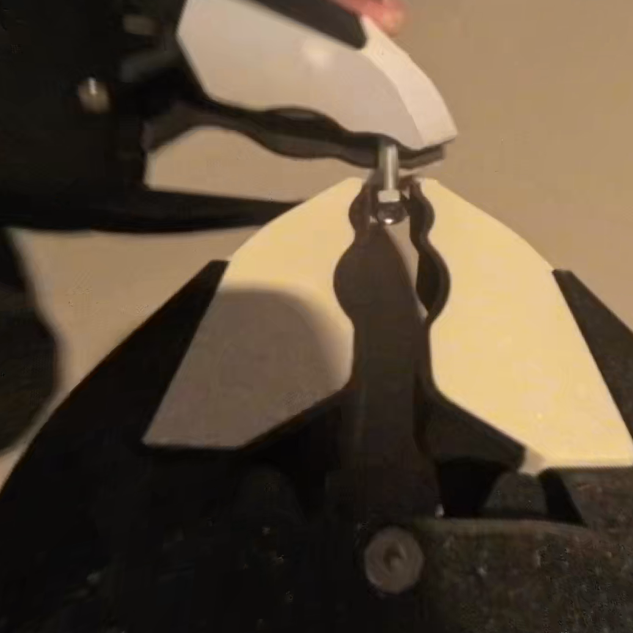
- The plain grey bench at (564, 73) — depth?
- 19.9 cm
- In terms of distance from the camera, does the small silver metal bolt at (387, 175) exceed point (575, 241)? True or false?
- False
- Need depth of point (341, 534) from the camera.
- 5.6 cm
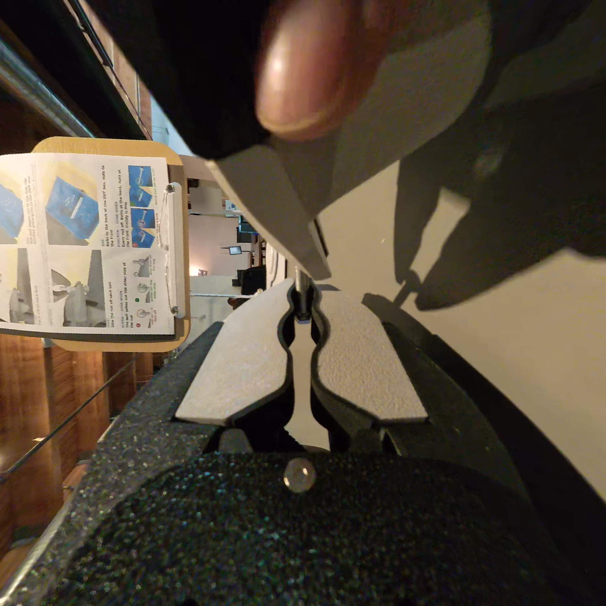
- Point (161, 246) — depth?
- 41.4 cm
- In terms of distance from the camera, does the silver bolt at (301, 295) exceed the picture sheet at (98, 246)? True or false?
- False
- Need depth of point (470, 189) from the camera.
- 8.6 cm
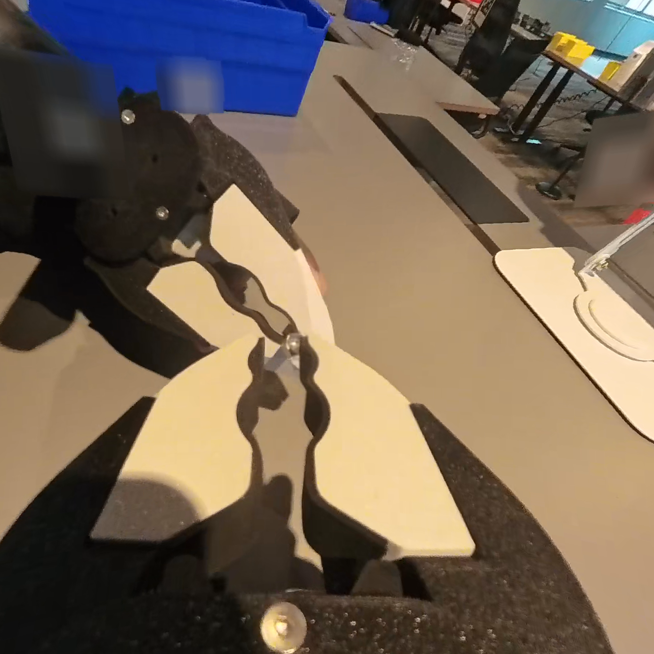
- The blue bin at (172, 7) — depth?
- 36.0 cm
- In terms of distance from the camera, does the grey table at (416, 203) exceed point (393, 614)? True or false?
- True
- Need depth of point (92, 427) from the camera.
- 18.5 cm
